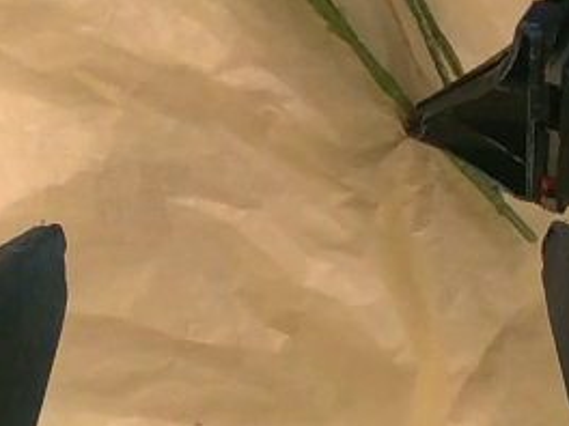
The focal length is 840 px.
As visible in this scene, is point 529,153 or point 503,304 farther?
point 503,304

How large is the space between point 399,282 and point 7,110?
0.20 meters

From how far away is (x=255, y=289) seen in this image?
14.28 inches

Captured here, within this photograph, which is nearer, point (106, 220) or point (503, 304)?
point (106, 220)

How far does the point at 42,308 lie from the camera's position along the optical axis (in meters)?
0.14

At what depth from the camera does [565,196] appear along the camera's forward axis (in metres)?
0.37

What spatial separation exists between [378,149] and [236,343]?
131 millimetres

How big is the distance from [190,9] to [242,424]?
7.02 inches

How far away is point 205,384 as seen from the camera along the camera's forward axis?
33.7cm

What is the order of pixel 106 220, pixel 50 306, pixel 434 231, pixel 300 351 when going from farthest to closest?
1. pixel 434 231
2. pixel 300 351
3. pixel 106 220
4. pixel 50 306

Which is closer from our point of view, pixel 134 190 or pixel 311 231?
pixel 134 190

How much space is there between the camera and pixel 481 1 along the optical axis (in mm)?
490

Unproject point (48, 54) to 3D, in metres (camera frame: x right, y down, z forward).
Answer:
(-0.092, -0.062, 0.327)

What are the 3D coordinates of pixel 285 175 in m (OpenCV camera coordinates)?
(0.001, -0.018, 0.384)

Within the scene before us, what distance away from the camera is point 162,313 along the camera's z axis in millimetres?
335

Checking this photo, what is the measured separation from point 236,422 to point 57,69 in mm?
155

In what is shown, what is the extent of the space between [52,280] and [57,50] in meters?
0.21

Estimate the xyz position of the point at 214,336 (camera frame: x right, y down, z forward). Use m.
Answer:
(-0.028, 0.049, 0.346)

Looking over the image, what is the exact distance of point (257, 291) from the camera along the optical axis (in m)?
0.36

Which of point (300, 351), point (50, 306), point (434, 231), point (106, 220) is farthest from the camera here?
point (434, 231)

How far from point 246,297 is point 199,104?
0.09 meters

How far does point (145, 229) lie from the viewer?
13.35 inches

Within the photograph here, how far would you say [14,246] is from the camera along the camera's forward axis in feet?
0.43
